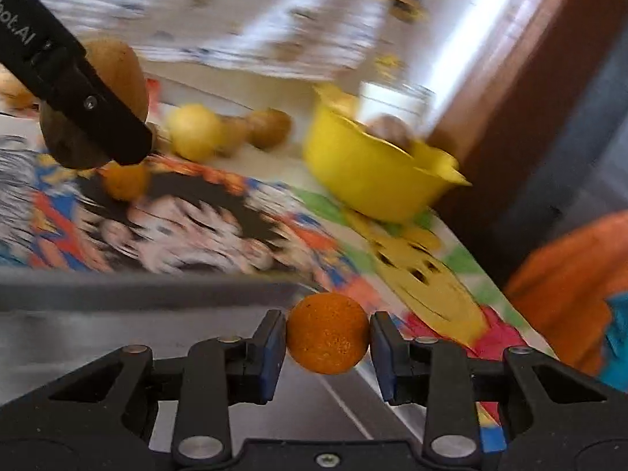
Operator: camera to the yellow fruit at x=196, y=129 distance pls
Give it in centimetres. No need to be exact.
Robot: 39
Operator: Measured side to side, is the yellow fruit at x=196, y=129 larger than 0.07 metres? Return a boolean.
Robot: False
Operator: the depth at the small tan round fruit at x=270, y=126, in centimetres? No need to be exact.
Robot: 52
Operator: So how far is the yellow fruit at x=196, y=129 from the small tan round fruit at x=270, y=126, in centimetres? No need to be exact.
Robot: 14
